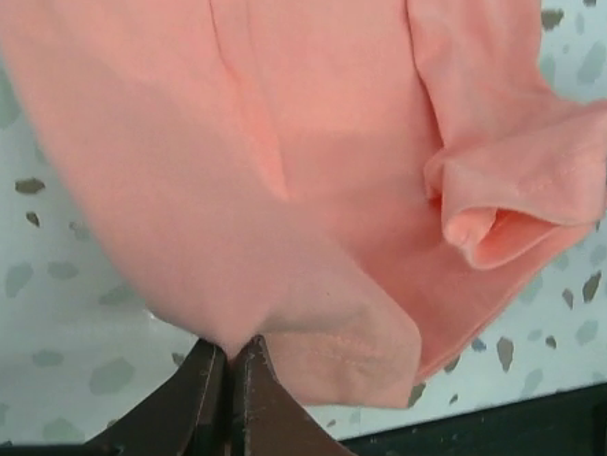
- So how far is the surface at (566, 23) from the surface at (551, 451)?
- I get 24.7 centimeters.
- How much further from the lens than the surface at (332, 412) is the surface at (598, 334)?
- 7.8 centimeters.
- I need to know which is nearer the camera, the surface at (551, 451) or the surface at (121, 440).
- The surface at (121, 440) is nearer.
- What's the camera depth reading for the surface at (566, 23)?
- It's about 30.9 centimeters away.
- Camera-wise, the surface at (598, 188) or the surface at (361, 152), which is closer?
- The closer one is the surface at (598, 188).
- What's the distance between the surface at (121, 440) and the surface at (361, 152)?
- 20.1 centimeters
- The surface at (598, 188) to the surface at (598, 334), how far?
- My estimate is 18.9 centimeters.
